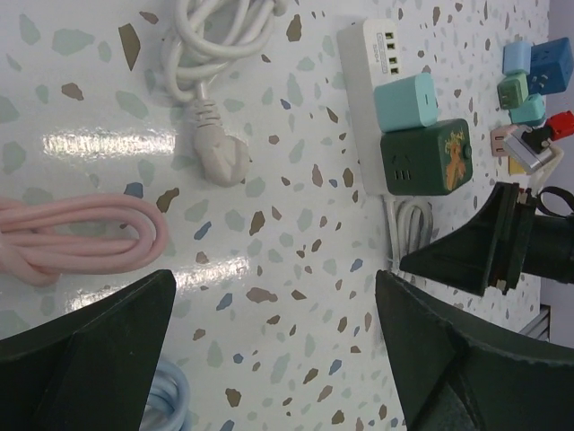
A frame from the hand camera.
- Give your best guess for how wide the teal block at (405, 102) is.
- 0.049 m.
